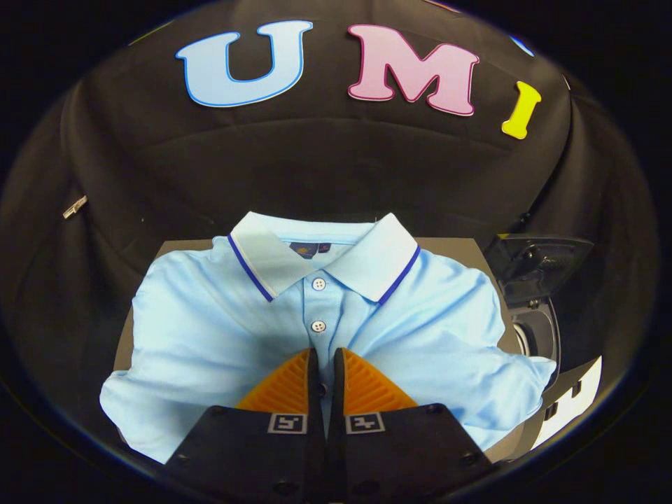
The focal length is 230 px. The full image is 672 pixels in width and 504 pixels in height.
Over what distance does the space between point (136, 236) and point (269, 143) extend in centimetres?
63.5

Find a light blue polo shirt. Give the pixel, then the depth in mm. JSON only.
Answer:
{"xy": [205, 337], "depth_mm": 138}

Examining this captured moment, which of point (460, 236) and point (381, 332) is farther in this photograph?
point (460, 236)

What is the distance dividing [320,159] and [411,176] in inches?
11.08

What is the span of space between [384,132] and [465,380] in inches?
24.69

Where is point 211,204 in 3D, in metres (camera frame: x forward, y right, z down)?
(0.627, -0.384, -0.173)

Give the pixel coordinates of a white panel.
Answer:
(572, 403)

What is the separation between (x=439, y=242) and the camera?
0.25 metres

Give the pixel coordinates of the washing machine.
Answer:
[537,328]

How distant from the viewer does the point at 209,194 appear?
0.59 m

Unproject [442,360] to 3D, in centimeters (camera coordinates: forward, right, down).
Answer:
(12.4, 7.2, 8.2)

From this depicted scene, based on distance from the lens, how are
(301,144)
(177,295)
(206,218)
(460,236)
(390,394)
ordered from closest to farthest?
(390,394) < (177,295) < (301,144) < (206,218) < (460,236)

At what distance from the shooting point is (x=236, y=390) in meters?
0.11

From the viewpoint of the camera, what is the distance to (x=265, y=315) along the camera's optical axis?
15.8cm

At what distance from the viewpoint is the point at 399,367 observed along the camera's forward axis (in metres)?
0.12

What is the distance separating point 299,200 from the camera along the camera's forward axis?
26.61 inches

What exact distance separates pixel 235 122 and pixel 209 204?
0.31 meters

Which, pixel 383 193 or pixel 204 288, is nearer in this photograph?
pixel 204 288

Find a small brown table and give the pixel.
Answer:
[171,246]

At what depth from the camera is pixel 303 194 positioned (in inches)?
26.08

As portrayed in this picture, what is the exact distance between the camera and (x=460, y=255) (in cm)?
23.3
